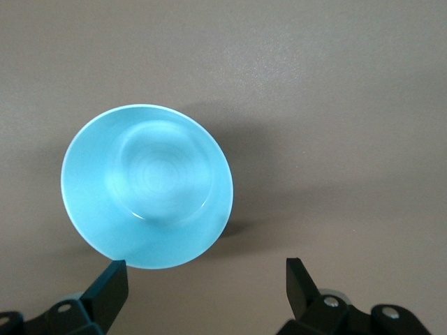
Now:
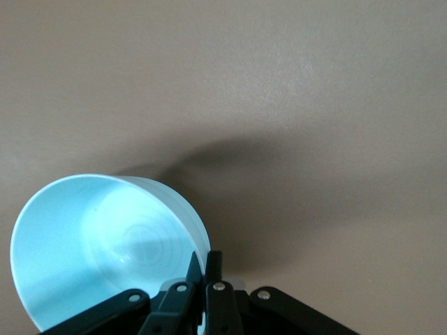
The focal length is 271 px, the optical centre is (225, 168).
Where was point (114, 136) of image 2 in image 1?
[130, 68]
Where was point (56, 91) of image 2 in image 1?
[74, 14]
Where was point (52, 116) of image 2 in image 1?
[67, 39]
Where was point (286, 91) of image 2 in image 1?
[302, 42]
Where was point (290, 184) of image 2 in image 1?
[294, 132]
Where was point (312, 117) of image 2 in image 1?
[322, 70]
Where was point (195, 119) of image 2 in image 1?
[213, 60]
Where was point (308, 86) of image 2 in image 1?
[322, 40]
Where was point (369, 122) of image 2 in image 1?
[372, 81]
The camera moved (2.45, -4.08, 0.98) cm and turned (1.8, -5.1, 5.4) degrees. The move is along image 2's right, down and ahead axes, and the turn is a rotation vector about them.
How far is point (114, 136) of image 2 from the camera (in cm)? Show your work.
In image 1: (130, 68)
Lens distortion: small
Without the rotation = (130, 68) rotated by (-1.8, 5.1, -5.4) degrees = (149, 88)
Disparity in y = 88 - 136 = -48 px
Pixels from centre = 88 - 168 = -80 px
Depth = (focal length * move down - pixels from centre * move ahead) / disparity = (271 * (-4.08) - (-80) * 0.98) / (-48) = (-1105.68 - (-78.4)) / (-48) = -1027.28 / (-48) = 21.4 cm
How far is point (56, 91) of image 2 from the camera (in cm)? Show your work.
In image 1: (74, 14)
Lens distortion: small
Without the rotation = (74, 14) rotated by (-1.8, 5.1, -5.4) degrees = (94, 44)
Disparity in y = 44 - 91 = -47 px
Pixels from centre = 44 - 168 = -124 px
Depth = (focal length * move down - pixels from centre * move ahead) / disparity = (271 * (-4.08) - (-124) * 0.98) / (-47) = (-1105.68 - (-121.52)) / (-47) = -984.16 / (-47) = 20.9 cm
